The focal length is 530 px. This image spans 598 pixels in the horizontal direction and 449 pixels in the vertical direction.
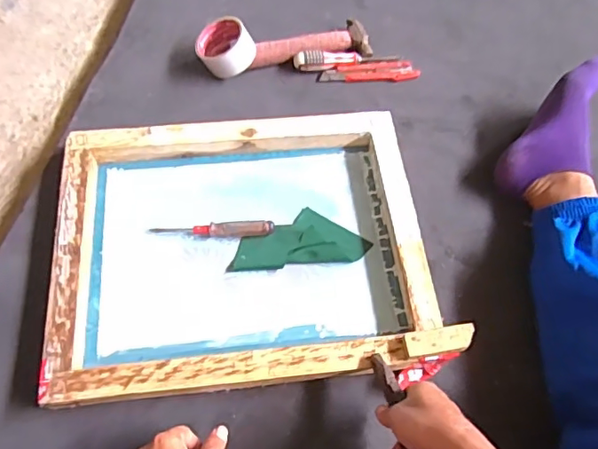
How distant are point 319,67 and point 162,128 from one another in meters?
0.267

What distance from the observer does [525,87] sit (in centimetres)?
82.7

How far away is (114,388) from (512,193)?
579 millimetres

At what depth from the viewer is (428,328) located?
0.634m

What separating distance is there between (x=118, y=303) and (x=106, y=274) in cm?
4.4

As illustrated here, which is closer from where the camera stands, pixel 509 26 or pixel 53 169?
pixel 53 169

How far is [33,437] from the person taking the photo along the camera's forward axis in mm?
602

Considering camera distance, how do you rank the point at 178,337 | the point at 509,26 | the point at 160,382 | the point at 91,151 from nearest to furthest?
the point at 160,382
the point at 178,337
the point at 91,151
the point at 509,26

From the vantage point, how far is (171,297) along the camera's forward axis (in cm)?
68.9

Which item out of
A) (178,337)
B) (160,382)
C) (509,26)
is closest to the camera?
(160,382)

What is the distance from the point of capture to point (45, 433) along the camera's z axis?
60.6cm

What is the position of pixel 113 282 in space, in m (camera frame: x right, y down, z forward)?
(-0.243, 0.076, 0.690)

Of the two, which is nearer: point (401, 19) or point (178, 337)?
point (178, 337)

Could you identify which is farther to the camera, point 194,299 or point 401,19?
point 401,19

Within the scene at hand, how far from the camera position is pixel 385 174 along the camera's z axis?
73.3 centimetres

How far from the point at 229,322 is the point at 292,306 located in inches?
3.28

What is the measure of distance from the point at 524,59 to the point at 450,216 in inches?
12.64

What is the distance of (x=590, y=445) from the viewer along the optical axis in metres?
0.536

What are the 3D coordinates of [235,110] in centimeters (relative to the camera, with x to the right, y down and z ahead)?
(-9.9, -17.7, 82.0)

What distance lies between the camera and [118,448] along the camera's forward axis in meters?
0.611

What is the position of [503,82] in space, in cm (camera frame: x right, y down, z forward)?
(32.4, -22.4, 83.7)

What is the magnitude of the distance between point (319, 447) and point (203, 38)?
61.7 cm

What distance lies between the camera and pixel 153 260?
70.8cm
